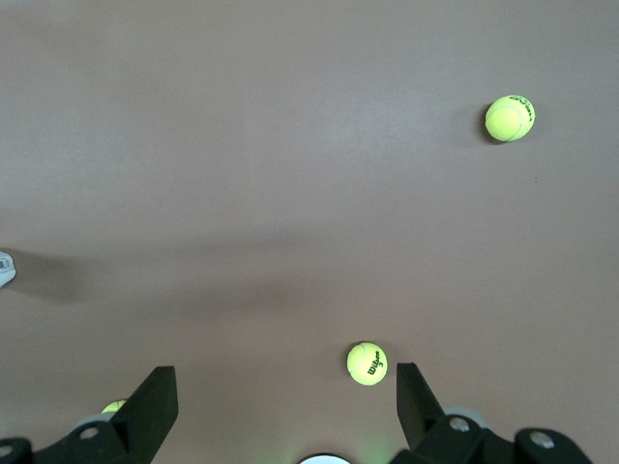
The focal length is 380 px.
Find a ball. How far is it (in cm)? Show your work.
Location: (510, 116)
Endpoints: (494, 102), (525, 133)
Size in the image = √((525 - 494)² + (133 - 102)²) = 44 px
Real size ≈ 6.6 cm
Depth = focal length × real size / size in the image = 380 × 6.6 / 44 = 57.0 cm
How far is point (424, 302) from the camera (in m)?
0.654
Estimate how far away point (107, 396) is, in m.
0.706
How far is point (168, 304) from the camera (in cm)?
67.0
